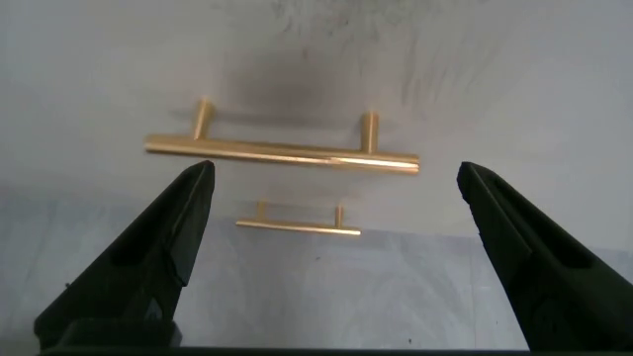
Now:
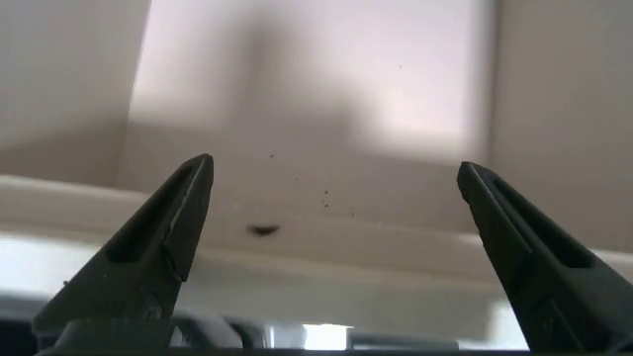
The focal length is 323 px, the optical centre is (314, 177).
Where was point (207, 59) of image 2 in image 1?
hidden
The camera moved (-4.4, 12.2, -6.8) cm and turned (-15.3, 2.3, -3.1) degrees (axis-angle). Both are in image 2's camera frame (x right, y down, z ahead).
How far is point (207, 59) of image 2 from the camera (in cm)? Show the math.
In image 1: hidden, so can't triangulate
Estimated depth ≈ 27.7 cm
